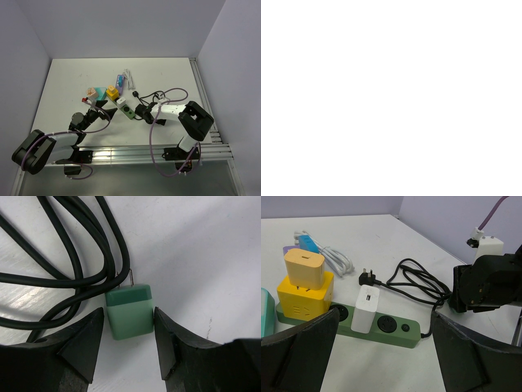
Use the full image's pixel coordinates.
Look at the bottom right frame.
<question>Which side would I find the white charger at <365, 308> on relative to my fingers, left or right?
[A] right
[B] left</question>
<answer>B</answer>
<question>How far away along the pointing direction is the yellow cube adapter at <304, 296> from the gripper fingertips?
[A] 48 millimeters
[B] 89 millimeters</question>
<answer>A</answer>
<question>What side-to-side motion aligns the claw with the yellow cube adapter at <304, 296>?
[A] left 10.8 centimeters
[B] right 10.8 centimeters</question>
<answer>A</answer>
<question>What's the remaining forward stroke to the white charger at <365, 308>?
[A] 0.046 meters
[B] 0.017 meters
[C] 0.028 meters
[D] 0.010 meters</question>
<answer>A</answer>
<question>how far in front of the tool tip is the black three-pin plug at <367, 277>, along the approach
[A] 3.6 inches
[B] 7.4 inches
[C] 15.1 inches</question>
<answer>B</answer>
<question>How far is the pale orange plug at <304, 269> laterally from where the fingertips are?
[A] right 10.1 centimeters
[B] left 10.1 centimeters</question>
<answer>B</answer>
